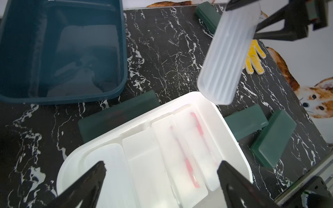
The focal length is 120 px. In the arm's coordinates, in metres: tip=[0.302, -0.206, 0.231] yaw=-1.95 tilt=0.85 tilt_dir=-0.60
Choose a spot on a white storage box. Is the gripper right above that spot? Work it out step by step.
White storage box: pixel (76, 158)
Spot straight below the gripper: (143, 153)
Gap right in the picture ~ -0.122 m
Gap up in the picture ~ -0.004 m
Picture right, in the arm's axes = (cos(yaw), sin(yaw)) = (cos(-1.95), sin(-1.95)) = (-0.370, -0.929)
Picture up, in the arm's axes = (-sin(yaw), cos(yaw)) = (0.929, -0.370)
Move = gap right * picture right + gap up * picture up = -0.122 * (-0.370, -0.929) + (-0.004) * (0.929, -0.370) = (0.041, 0.115) m
New position = tip + move = (0.302, -0.206) + (0.041, 0.115) = (0.343, -0.091) m
Length of the move = sqrt(0.041**2 + 0.115**2) = 0.122 m
Lined up (within 0.02 m)? 0.122 >= 0.02, so no
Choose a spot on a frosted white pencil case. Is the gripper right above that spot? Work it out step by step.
Frosted white pencil case: pixel (227, 54)
Spot straight below the gripper: (143, 153)
Gap right in the picture ~ 0.114 m
Gap up in the picture ~ 0.147 m
Picture right, in the arm's axes = (cos(yaw), sin(yaw)) = (cos(-1.95), sin(-1.95)) = (-0.370, -0.929)
Picture up, in the arm's axes = (-sin(yaw), cos(yaw)) = (0.929, -0.370)
Move = gap right * picture right + gap up * picture up = 0.114 * (-0.370, -0.929) + 0.147 * (0.929, -0.370) = (0.094, -0.160) m
New position = tip + move = (0.302, -0.206) + (0.094, -0.160) = (0.396, -0.366) m
Length of the move = sqrt(0.094**2 + (-0.160)**2) = 0.186 m
Lined up (within 0.02 m)? 0.186 >= 0.02, so no
